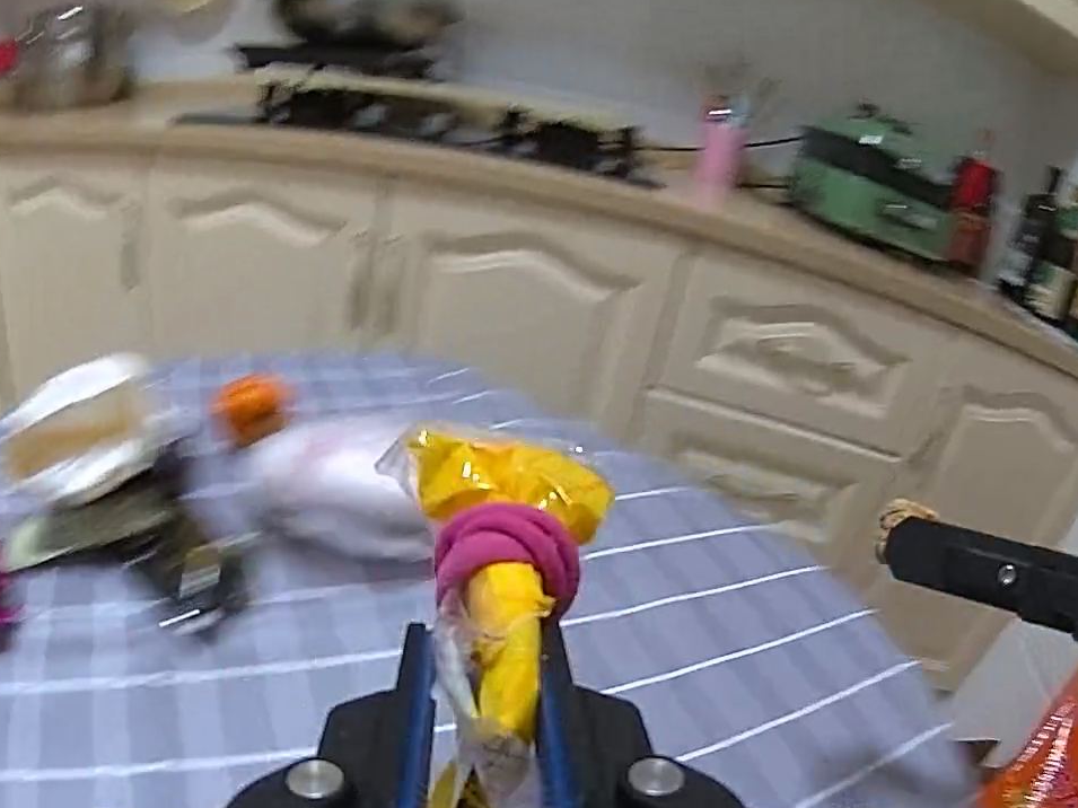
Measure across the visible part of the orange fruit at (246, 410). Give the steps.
Real size ≈ 3.9 cm
Opposite edges: (221, 424), (287, 389)
Apparent size = sqrt((287 - 221)^2 + (424 - 389)^2) = 75 px
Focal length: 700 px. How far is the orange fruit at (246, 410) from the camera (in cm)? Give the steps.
Distance = focal length * real size / apparent size = 700 * 3.9 / 75 = 36.4 cm
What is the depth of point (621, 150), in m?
1.06
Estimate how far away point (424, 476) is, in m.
0.14
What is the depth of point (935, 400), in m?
0.85
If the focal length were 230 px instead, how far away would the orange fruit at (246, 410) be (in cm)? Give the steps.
Distance = focal length * real size / apparent size = 230 * 3.9 / 75 = 12.0 cm
